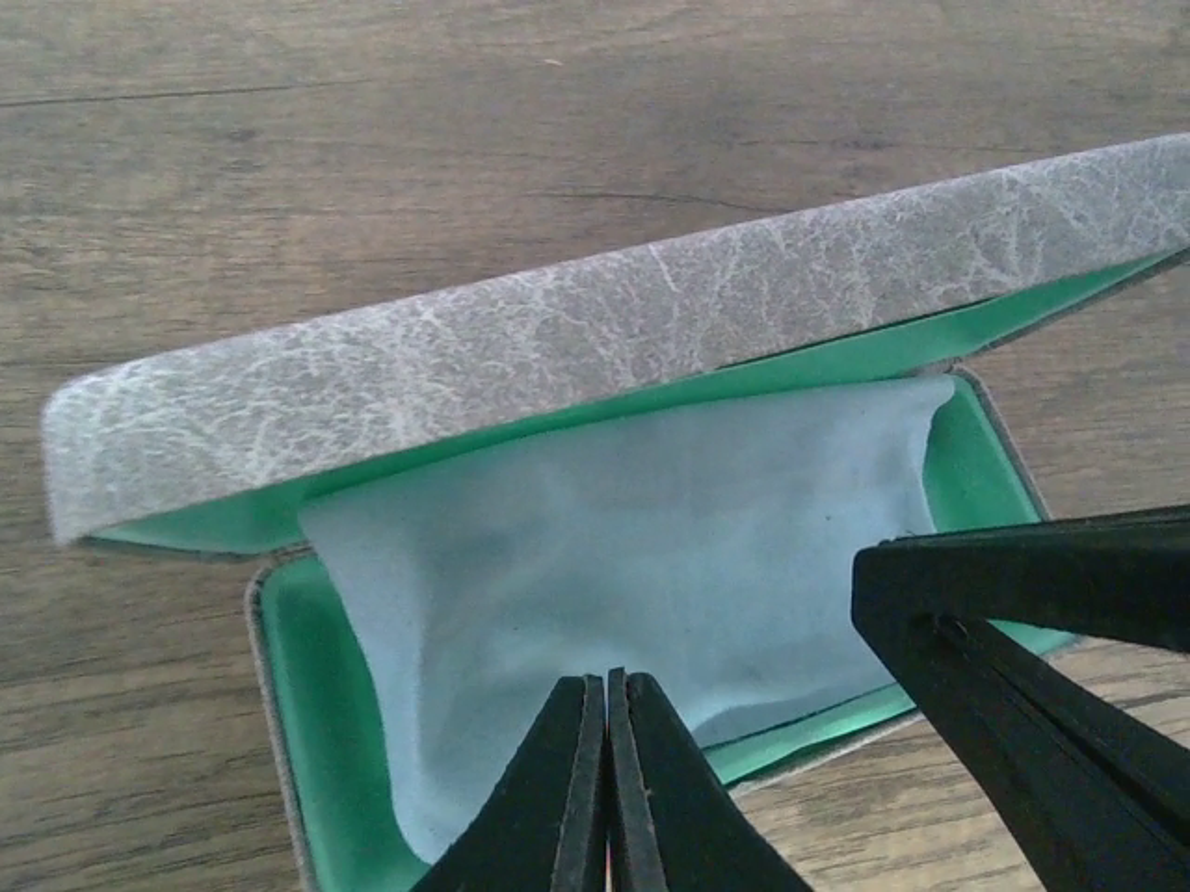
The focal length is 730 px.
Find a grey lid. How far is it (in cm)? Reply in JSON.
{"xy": [179, 428], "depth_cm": 7.1}
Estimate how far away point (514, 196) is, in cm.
18.5
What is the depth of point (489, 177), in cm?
18.6
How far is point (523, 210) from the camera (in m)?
0.18
